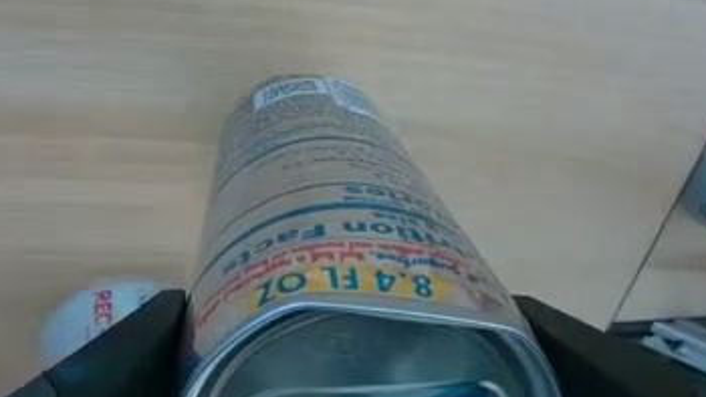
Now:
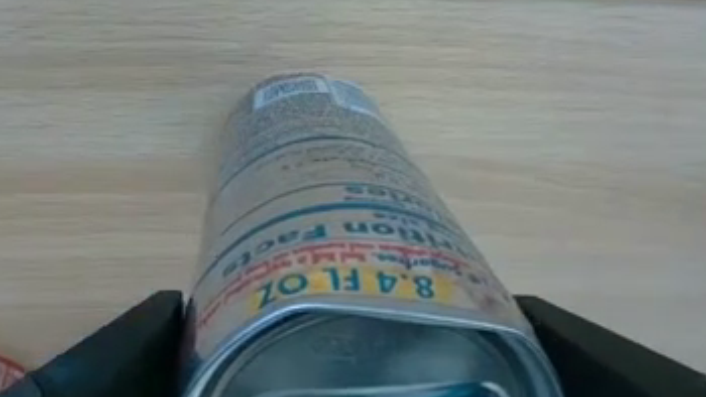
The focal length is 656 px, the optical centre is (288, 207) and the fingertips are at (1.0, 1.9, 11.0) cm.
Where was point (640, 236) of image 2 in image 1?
[537, 202]
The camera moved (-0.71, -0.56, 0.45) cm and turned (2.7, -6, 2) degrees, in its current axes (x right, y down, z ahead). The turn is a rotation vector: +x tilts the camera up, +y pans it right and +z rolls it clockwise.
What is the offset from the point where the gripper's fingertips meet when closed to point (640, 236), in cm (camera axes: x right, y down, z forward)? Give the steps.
In image 1: (537, 202)
Lens distortion: small, but there's too little parallax to triangulate reliably
Estimated depth ≈ 25.7 cm
Right of the camera = (x - centre x) * depth / focal length = (640 - 288) * 25.7 / 656 = 13.8 cm
Down from the camera = (y - centre y) * depth / focal length = (236 - 207) * 25.7 / 656 = 1.1 cm
Offset = (right, down, depth) - fingertips = (13.8, 1.1, 25.7) - (1.0, 1.9, 11.0) = (12.8, -0.8, 14.7) cm
If I closed now, would that point be between the fingertips? no
